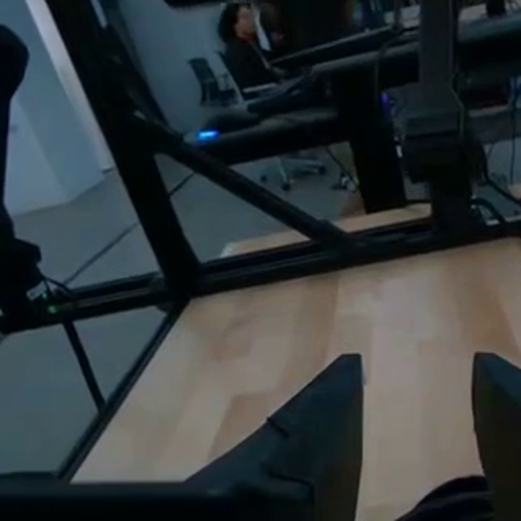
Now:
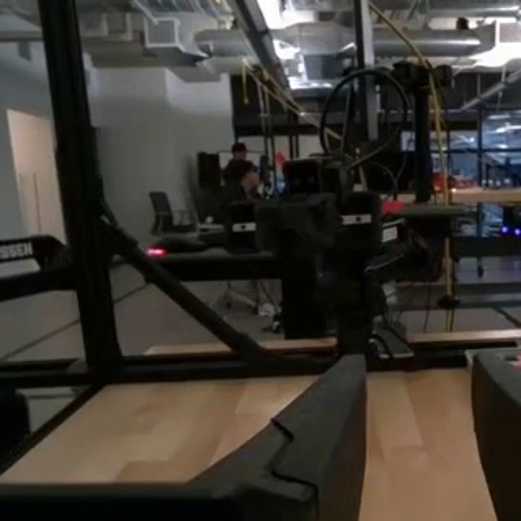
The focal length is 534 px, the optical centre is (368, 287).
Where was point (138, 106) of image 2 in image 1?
out of view
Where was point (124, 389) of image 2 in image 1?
[212, 301]
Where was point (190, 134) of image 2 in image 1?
out of view
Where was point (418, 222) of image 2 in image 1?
[502, 42]
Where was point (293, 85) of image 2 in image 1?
out of view
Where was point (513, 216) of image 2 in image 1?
out of view
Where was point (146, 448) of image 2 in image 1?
[248, 376]
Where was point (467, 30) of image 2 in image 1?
out of view
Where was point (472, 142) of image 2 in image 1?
out of view
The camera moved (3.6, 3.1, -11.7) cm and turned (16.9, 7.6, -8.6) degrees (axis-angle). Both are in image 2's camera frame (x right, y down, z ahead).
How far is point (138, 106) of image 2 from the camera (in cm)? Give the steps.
Same point in image 1: out of view, so can't triangulate
Depth ≈ 468.1 cm
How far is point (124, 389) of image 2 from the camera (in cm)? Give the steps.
Same point in image 1: (212, 301)
Lens distortion: small
Corrected for the turn = (212, 301) rotated by (-16.9, -7.6, 8.6) degrees = (109, 437)
Disparity in y = 437 - 389 = 48 px
Pixels from centre = 437 - 287 = 150 px
Depth = (focal length · move down - pixels from centre · move ahead) / disparity = (534 · 3.1 - 150 · (-11.7)) / 48 = (1655.4 - (-1755)) / 48 = 3410.4 / 48 = 71.0 cm
